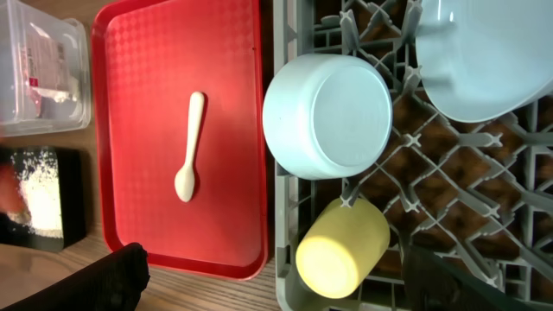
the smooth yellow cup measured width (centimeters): 6
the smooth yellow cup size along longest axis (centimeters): 10
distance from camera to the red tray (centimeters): 40
